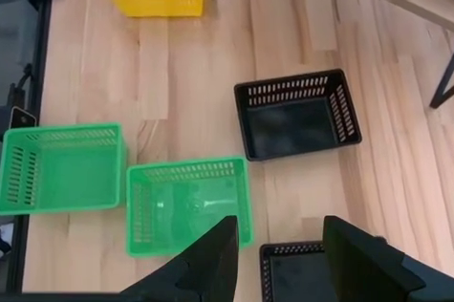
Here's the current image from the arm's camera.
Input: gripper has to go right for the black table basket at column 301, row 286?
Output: Yes.
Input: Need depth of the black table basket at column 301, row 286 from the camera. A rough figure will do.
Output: Close to 409 millimetres.
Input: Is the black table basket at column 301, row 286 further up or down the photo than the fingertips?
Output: The black table basket at column 301, row 286 is further down in the photo.
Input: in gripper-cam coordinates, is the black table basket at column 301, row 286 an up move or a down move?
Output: Down from the camera's view.
